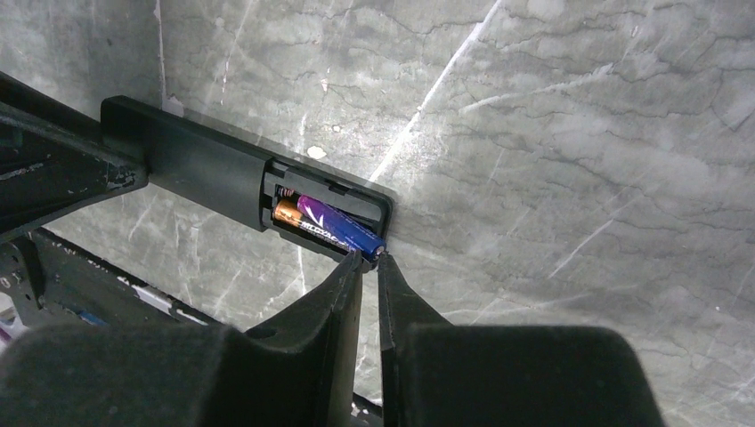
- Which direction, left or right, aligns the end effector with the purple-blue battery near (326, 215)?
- From what I can see, left.
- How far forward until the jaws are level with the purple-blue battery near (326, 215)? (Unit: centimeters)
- Around 1.9 cm to go.
